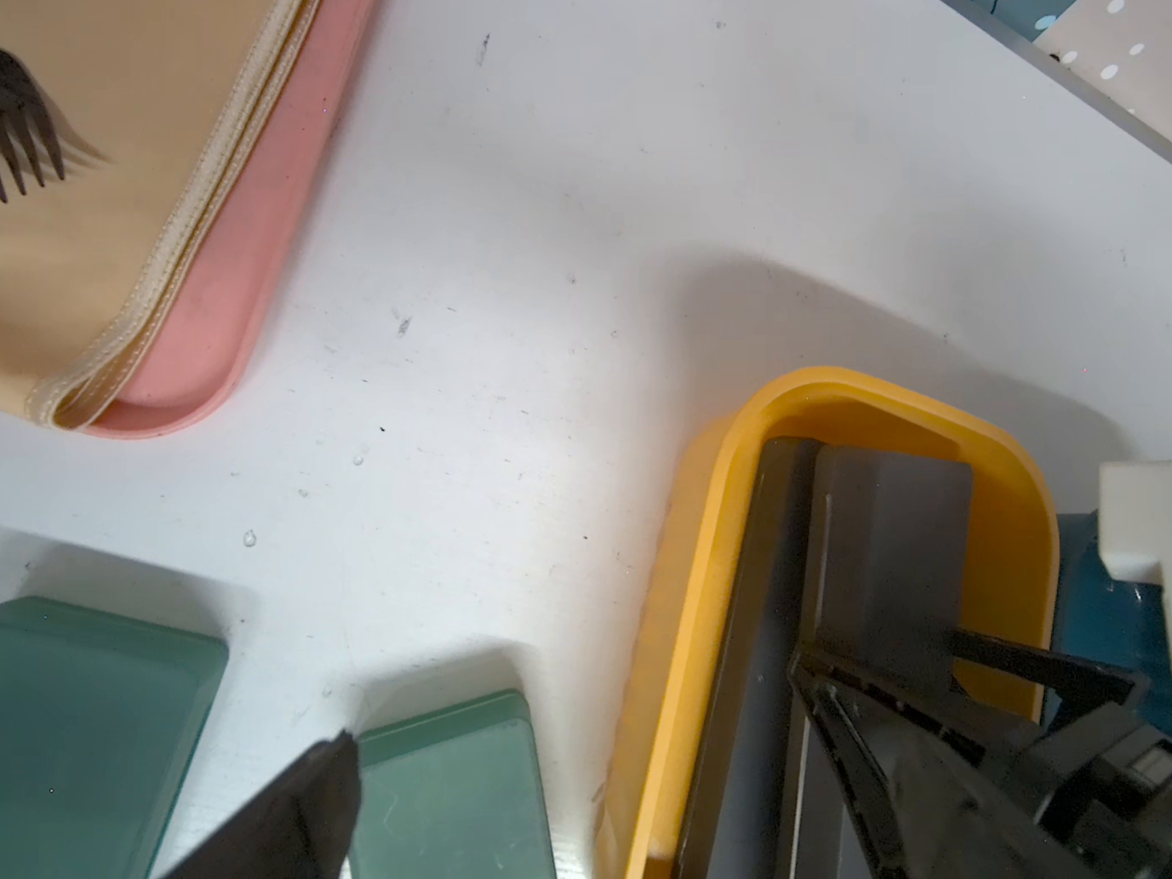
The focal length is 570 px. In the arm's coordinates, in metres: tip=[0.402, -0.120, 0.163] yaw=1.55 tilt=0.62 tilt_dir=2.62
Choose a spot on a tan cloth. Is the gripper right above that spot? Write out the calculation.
Tan cloth: at (10, 303)
Going straight down, the gripper lands at: (510, 592)
Gap right in the picture ≈ -0.162 m
Gap up in the picture ≈ 0.098 m
Picture right, in the arm's axes = (cos(yaw), sin(yaw)) = (cos(1.55), sin(1.55)) = (0.021, 1.000)
Picture up, in the arm's axes = (-sin(yaw), cos(yaw)) = (-1.000, 0.021)
Move = gap right * picture right + gap up * picture up = -0.162 * (0.021, 1.000) + 0.098 * (-1.000, 0.021) = (-0.101, -0.160) m
Goal = tip + move = (0.402, -0.120) + (-0.101, -0.160) = (0.301, -0.280) m
Length of the move = sqrt((-0.101)^2 + (-0.160)^2) = 0.189 m
Lined up (within 0.02 m)? 0.189 >= 0.02, so no
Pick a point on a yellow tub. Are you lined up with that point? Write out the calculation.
Yellow tub: at (833, 405)
Going straight down, the gripper lands at: (510, 592)
Gap right in the picture ≈ 0.111 m
Gap up in the picture ≈ 0.069 m
Picture right, in the arm's axes = (cos(yaw), sin(yaw)) = (cos(1.55), sin(1.55)) = (0.021, 1.000)
Picture up, in the arm's axes = (-sin(yaw), cos(yaw)) = (-1.000, 0.021)
Move = gap right * picture right + gap up * picture up = 0.111 * (0.021, 1.000) + 0.069 * (-1.000, 0.021) = (-0.067, 0.112) m
Goal = tip + move = (0.402, -0.120) + (-0.067, 0.112) = (0.335, -0.008) m
Length of the move = sqrt((-0.067)^2 + 0.112^2) = 0.131 m
Lined up (within 0.02 m)? 0.131 >= 0.02, so no
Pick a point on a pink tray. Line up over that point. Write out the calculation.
Pink tray: at (191, 367)
Going straight down, the gripper lands at: (510, 592)
Gap right in the picture ≈ -0.114 m
Gap up in the picture ≈ 0.082 m
Picture right, in the arm's axes = (cos(yaw), sin(yaw)) = (cos(1.55), sin(1.55)) = (0.021, 1.000)
Picture up, in the arm's axes = (-sin(yaw), cos(yaw)) = (-1.000, 0.021)
Move = gap right * picture right + gap up * picture up = -0.114 * (0.021, 1.000) + 0.082 * (-1.000, 0.021) = (-0.084, -0.112) m
Goal = tip + move = (0.402, -0.120) + (-0.084, -0.112) = (0.318, -0.232) m
Length of the move = sqrt((-0.084)^2 + (-0.112)^2) = 0.140 m
Lined up already (within 0.02 m)? 0.140 >= 0.02, so no
